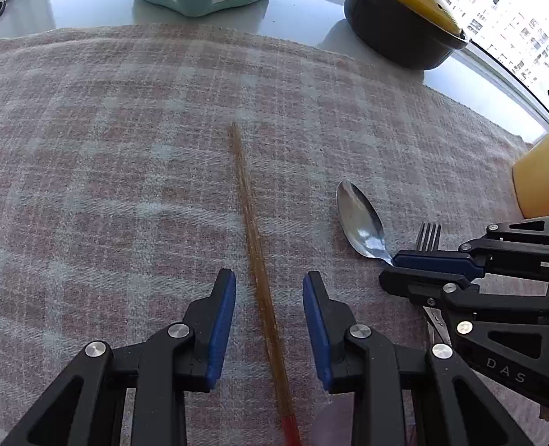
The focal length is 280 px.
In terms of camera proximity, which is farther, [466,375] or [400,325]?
[400,325]

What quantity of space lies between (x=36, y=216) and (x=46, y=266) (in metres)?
0.03

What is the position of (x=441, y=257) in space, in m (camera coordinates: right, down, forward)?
(0.095, 0.021, 0.137)

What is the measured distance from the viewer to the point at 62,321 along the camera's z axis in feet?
0.34

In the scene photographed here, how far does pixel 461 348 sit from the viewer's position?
88 mm

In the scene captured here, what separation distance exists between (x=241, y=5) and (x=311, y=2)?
0.11 m

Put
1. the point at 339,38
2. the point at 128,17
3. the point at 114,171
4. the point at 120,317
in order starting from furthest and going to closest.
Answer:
1. the point at 339,38
2. the point at 128,17
3. the point at 114,171
4. the point at 120,317

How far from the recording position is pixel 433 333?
157 mm

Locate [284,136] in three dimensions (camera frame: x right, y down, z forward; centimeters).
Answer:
(0.7, -5.7, 17.7)

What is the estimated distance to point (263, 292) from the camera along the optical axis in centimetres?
13.9

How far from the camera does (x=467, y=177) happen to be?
0.737 ft

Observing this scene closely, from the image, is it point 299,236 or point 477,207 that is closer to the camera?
point 299,236

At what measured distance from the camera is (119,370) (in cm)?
6.2

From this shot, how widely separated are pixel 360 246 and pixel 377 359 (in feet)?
0.33

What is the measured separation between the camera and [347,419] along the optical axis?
0.411 feet

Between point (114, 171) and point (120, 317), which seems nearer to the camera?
point (120, 317)

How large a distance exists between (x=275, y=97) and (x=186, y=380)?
18.5 cm

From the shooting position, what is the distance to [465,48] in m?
0.39

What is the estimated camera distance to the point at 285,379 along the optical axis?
0.13 metres

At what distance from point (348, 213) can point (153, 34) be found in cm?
21.8

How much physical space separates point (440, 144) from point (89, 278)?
0.30m

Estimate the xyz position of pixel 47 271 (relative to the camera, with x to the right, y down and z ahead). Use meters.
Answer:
(-0.120, 0.028, 0.110)

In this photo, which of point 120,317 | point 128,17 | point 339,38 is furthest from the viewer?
point 339,38
